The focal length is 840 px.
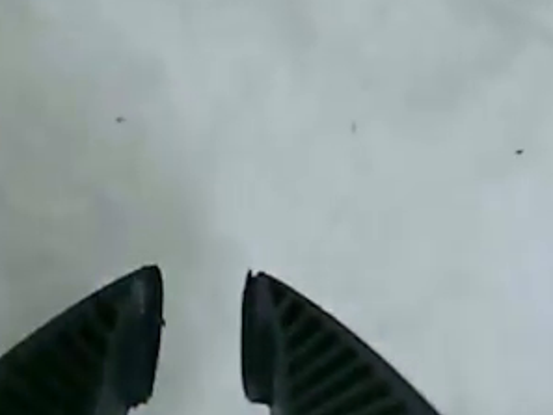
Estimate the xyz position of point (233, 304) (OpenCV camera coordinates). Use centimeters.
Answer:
(-0.7, 1.7, 14.6)

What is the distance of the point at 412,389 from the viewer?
4.29 inches

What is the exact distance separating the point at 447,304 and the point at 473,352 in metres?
0.011

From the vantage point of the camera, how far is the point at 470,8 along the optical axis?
15.0cm

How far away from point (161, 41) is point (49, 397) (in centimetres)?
6.3

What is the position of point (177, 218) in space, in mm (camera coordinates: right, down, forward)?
(-17, 2, 143)

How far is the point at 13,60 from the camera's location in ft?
0.444

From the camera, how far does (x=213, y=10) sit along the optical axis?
141mm

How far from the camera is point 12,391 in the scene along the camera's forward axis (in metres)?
0.105

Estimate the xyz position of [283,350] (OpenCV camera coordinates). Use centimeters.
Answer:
(0.1, 2.0, 11.6)

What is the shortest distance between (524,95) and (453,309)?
0.133 feet

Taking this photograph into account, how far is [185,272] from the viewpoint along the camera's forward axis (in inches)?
5.66

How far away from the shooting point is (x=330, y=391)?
0.108 meters

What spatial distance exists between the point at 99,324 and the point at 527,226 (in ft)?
0.264

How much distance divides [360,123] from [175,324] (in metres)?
0.048

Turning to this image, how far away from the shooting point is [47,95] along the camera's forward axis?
0.137 m

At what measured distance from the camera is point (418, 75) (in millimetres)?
149

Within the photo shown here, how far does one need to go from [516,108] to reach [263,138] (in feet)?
0.152
